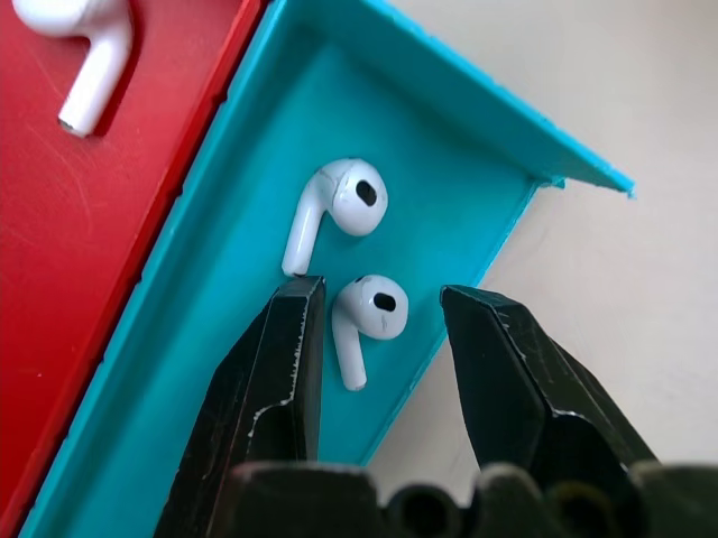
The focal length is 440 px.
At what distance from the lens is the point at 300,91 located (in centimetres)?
9.3

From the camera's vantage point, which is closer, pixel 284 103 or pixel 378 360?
pixel 284 103

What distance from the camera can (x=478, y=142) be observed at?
0.104 metres

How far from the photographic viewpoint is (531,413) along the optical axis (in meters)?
0.064

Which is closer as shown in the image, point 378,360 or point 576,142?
point 576,142

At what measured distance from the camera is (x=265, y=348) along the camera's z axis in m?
0.071

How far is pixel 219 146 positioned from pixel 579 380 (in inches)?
2.72

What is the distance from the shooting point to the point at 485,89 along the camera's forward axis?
0.232 ft

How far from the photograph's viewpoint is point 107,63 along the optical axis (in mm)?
82

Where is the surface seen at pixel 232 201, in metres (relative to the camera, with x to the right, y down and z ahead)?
(-0.026, -0.015, 0.095)

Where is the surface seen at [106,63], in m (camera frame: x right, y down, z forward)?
(-0.046, -0.039, 0.082)

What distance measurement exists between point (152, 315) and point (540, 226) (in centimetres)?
9.3

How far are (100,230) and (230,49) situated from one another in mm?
48

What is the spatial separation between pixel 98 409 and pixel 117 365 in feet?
0.035

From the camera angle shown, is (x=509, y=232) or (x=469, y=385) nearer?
(x=469, y=385)

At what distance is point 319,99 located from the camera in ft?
0.309

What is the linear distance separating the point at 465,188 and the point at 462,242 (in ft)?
0.045

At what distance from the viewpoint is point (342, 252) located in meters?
0.106

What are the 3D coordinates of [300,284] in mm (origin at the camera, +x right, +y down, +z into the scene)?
(-12, 3, 98)

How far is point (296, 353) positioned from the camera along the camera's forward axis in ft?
0.223
